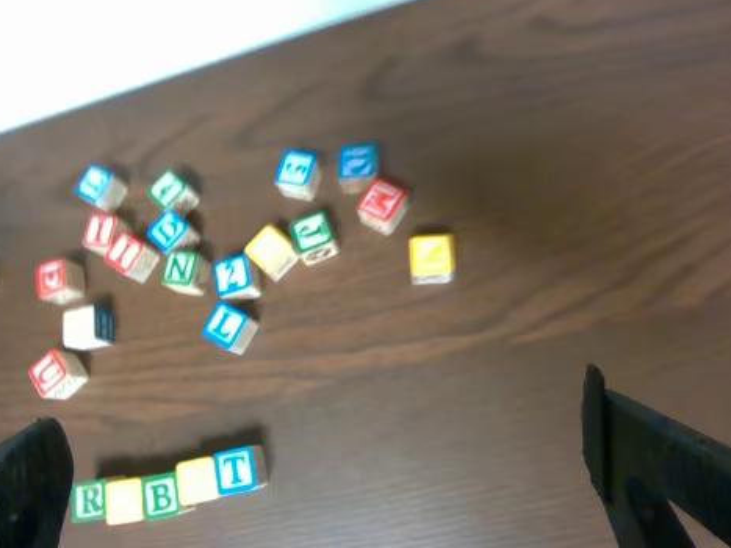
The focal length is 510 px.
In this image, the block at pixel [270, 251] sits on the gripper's left.
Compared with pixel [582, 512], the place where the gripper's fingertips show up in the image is higher.
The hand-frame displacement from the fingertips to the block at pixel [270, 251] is 0.037 meters left, 0.095 meters down and 0.317 meters forward.
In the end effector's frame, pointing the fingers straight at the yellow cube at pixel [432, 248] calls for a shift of 0.092 meters right and 0.081 meters down.
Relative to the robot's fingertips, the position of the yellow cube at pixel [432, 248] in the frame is higher.
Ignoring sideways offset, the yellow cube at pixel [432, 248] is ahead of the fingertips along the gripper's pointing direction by 0.292 meters.
